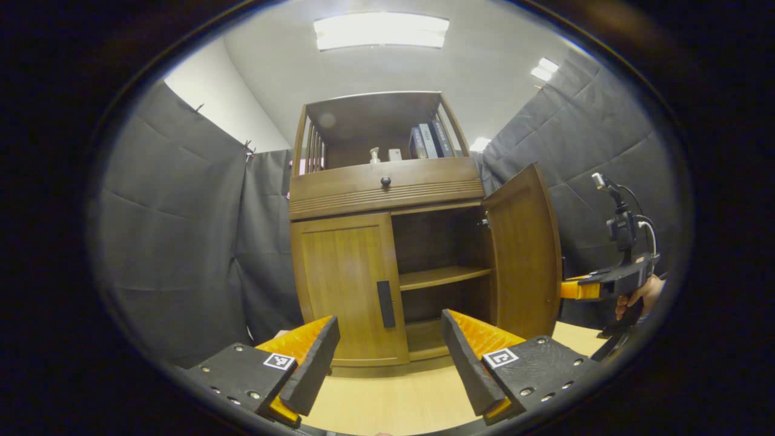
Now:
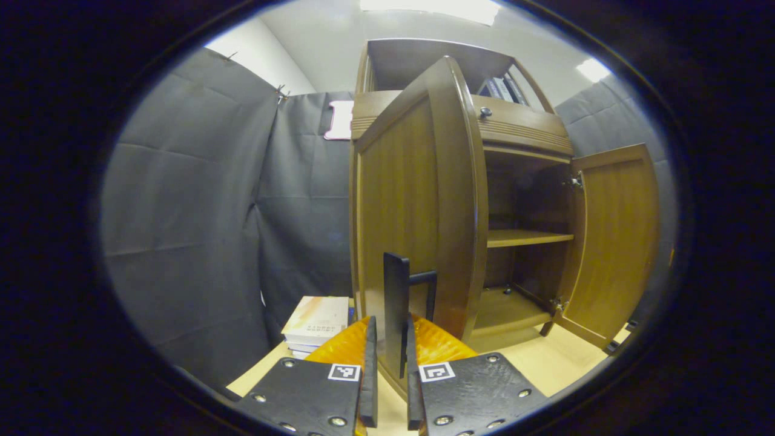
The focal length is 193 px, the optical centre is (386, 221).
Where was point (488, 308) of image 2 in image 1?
[433, 338]
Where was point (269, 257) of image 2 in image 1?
[251, 302]
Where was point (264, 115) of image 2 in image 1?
[235, 174]
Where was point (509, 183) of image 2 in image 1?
[444, 225]
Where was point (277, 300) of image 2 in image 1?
[262, 335]
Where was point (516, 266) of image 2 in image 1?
[464, 298]
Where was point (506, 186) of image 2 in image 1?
[442, 229]
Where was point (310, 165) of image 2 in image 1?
[277, 223]
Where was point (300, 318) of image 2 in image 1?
hidden
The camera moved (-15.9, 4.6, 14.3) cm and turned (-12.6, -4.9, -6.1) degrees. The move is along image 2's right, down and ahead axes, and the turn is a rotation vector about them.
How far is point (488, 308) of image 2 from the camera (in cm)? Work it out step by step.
In image 1: (433, 338)
Lens distortion: too large to triangulate
Depth ≈ 51.5 cm
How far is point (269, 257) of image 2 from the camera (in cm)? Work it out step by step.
In image 1: (251, 302)
Lens distortion: too large to triangulate
Depth ≈ 85.6 cm
